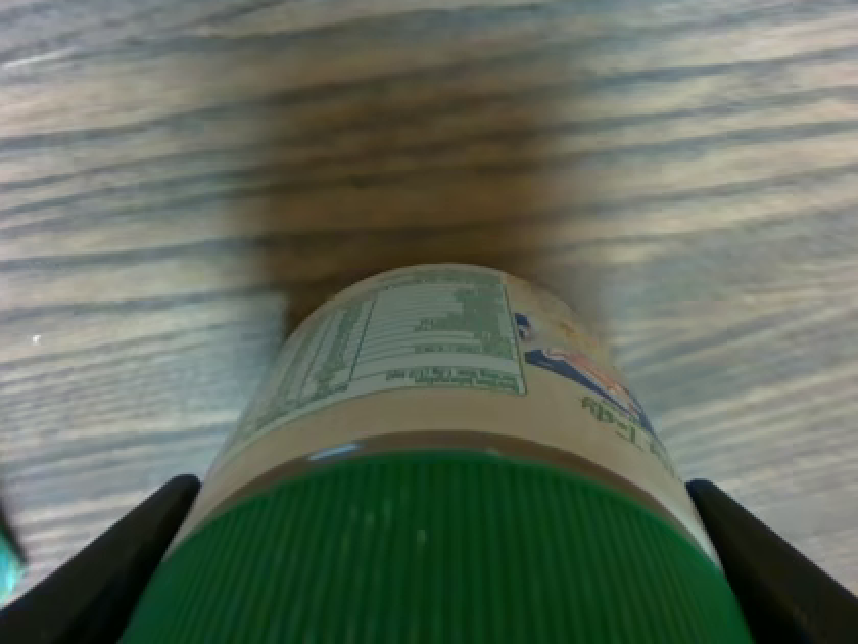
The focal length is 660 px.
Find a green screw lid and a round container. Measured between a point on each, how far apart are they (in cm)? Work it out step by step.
Green screw lid: pixel (436, 544), depth ~ 5.8 cm
Round container: pixel (446, 501), depth ~ 6.2 cm
Gap in the image plane ~ 0.3 cm
Depth gap = 6.2 - 5.8 = 0.4 cm
Straight-line distance = sqrt(gap in the image plane**2 + depth gap**2) = sqrt(0.3**2 + 0.4**2) = 0.5 cm
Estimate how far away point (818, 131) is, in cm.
12.0
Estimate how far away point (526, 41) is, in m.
0.112
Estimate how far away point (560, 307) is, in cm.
12.1
